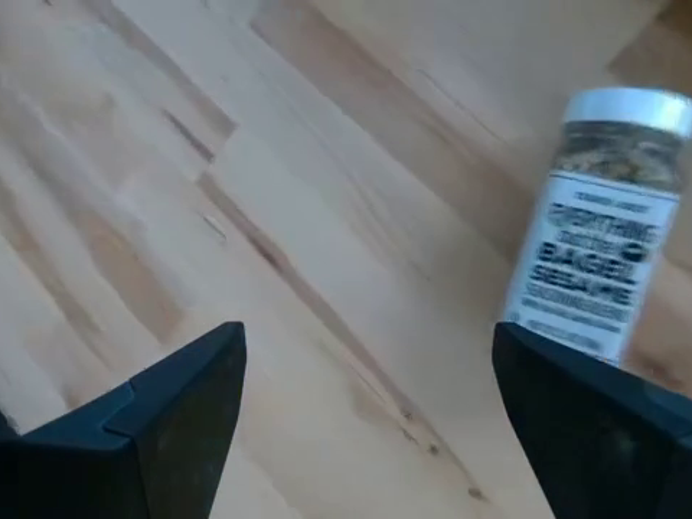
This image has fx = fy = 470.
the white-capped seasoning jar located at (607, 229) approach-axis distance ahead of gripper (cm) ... 6.3
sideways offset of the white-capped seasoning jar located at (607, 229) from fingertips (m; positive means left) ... -0.089
